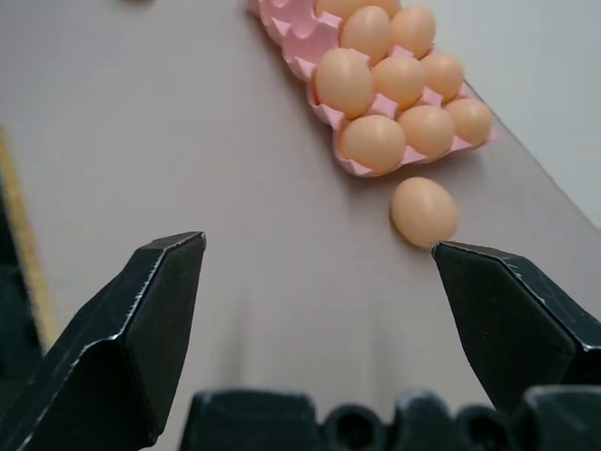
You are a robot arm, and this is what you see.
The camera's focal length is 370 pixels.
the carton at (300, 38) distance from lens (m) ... 0.294
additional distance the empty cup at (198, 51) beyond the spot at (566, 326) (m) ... Not visible.
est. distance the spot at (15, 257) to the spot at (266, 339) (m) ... 0.132
